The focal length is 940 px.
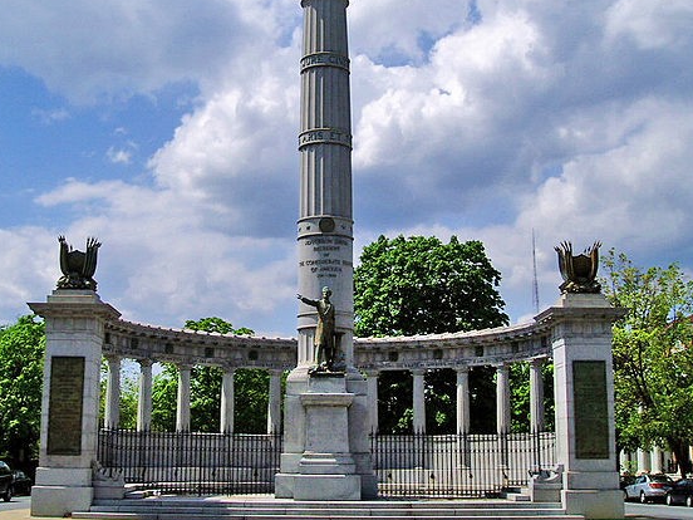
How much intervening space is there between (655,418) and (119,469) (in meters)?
28.9

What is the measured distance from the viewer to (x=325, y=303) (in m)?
28.2

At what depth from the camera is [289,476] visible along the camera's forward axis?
2681cm

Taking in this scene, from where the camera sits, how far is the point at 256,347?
4286 centimetres

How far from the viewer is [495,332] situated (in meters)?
38.0

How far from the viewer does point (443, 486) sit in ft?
115

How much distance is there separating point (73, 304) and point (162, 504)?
591 cm

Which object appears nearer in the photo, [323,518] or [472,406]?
[323,518]

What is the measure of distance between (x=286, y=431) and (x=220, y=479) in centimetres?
755

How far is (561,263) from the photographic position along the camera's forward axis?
27.8m

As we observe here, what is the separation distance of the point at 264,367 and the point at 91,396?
17503mm

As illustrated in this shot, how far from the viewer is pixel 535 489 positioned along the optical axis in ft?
87.0

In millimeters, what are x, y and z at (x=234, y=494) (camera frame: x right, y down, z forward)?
(-3461, 7197, 28978)

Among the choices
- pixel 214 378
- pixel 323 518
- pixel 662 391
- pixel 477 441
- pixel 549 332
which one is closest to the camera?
pixel 323 518

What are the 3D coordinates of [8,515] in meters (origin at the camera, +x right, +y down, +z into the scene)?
(-9.23, 6.97, 25.49)

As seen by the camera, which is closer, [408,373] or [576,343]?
[576,343]

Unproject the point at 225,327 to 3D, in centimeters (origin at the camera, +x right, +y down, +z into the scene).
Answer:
(-828, 459, 6403)

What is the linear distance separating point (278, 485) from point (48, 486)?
6.33m

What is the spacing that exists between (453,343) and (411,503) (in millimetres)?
16094

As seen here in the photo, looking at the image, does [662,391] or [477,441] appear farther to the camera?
[662,391]

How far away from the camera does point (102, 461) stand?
1093 inches

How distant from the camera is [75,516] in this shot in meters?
24.3

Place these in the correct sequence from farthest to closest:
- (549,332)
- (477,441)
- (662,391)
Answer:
(662,391), (477,441), (549,332)
